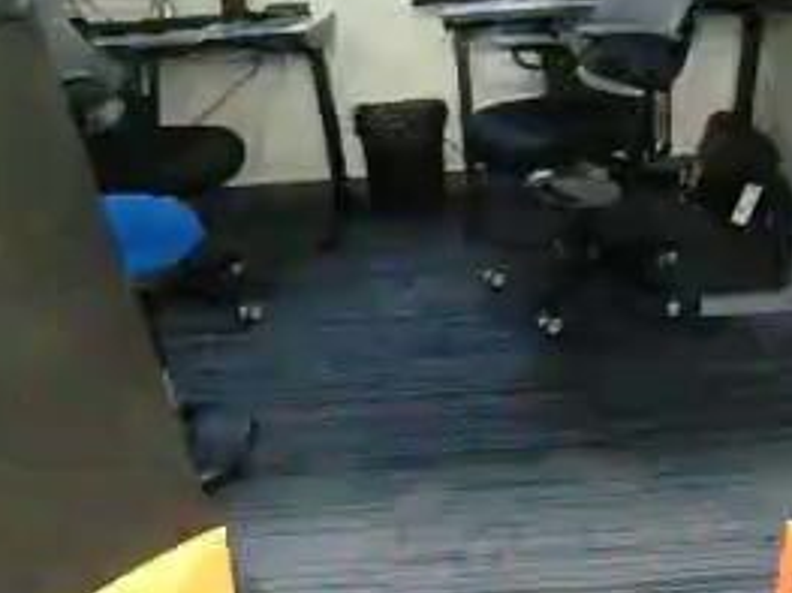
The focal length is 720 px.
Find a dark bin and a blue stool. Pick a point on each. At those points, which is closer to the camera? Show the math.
Dark bin: at (402, 130), depth ≈ 279.8 cm
Blue stool: at (155, 233), depth ≈ 129.2 cm
Compare the depths: 129.2 < 279.8
Closer to the camera: blue stool
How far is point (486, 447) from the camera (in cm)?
159.5
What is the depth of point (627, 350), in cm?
190.4
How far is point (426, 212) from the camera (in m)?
2.918
